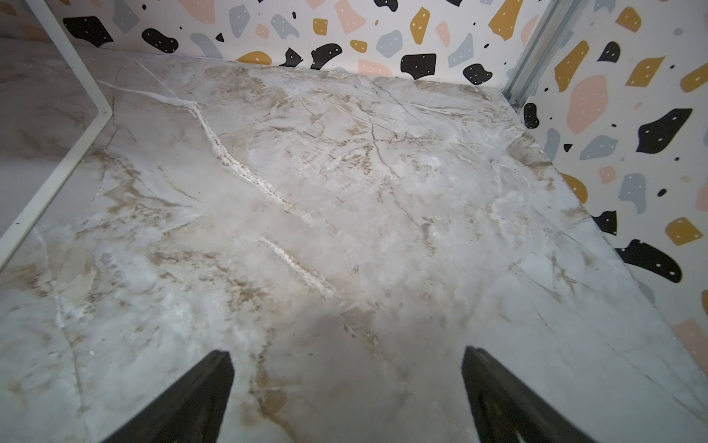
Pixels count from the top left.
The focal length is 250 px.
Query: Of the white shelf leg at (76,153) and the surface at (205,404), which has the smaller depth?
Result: surface at (205,404)
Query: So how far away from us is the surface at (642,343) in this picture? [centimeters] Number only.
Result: 16.9
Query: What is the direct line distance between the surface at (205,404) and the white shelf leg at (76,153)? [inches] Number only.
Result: 10.4
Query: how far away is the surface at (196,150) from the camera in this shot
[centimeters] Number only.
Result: 23.8
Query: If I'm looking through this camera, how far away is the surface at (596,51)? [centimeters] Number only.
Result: 30.9
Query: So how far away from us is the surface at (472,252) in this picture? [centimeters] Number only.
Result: 19.9
